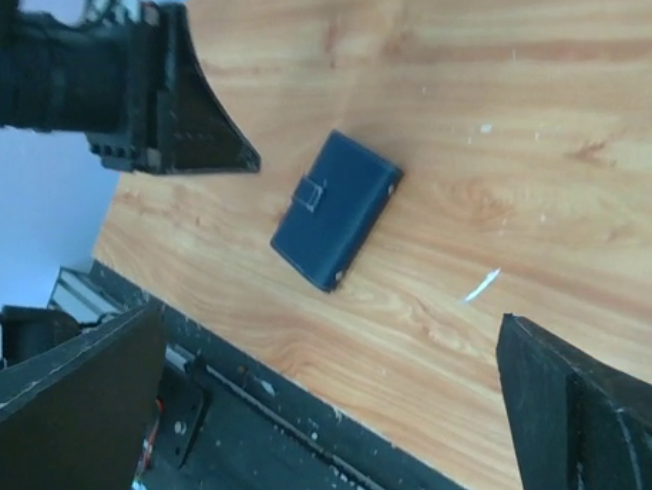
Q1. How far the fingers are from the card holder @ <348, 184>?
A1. 31 centimetres

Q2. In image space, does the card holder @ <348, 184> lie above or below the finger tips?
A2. above

